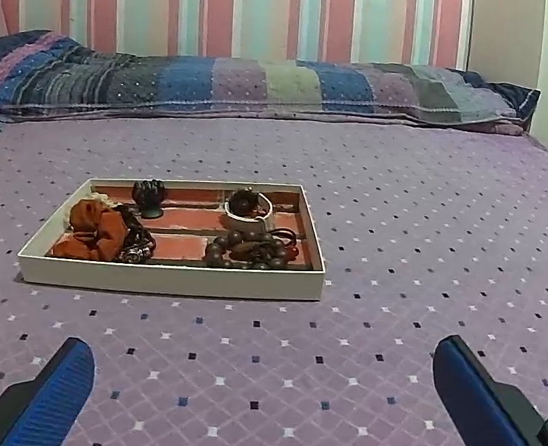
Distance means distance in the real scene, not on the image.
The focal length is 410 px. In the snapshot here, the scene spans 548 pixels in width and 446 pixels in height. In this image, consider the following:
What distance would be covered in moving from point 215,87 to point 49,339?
1005 millimetres

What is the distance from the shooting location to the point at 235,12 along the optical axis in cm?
166.6

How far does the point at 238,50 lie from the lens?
68.55 inches

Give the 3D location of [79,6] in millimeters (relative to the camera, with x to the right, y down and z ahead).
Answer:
(-905, -1022, 1597)

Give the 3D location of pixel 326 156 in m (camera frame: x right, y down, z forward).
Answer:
(0.115, -0.146, 0.896)

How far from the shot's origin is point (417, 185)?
754 millimetres

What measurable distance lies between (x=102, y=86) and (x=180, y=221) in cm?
84.9

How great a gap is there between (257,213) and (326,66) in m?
1.120

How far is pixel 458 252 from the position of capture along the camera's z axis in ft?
1.745

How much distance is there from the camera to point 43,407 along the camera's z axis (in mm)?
79

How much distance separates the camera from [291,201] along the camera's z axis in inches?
24.81

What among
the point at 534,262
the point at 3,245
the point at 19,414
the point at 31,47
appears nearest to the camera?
the point at 19,414

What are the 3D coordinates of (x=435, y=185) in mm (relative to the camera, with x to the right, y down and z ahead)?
(314, -72, 758)

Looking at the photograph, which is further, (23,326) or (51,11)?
(51,11)

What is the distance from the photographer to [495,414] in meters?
0.075

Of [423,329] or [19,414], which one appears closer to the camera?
[19,414]

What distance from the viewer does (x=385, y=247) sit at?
535mm

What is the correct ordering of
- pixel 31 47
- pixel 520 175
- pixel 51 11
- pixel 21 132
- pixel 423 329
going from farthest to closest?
1. pixel 51 11
2. pixel 31 47
3. pixel 21 132
4. pixel 520 175
5. pixel 423 329

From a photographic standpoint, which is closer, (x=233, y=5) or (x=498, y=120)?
(x=498, y=120)

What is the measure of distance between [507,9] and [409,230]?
141.7 centimetres

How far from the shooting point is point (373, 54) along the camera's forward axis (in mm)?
1763

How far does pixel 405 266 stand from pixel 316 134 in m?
0.643

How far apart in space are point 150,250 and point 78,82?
3.252 ft
